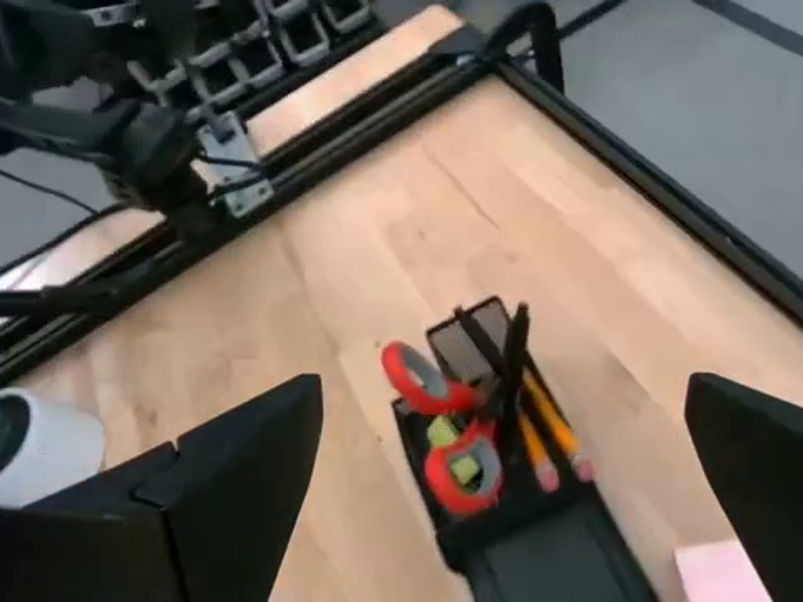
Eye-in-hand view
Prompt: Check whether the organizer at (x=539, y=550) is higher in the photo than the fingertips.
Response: no

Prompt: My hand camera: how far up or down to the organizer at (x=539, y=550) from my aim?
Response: down 220mm

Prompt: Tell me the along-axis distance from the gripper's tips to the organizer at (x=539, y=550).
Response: 178mm

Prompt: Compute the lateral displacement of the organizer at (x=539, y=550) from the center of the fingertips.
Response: right 47mm

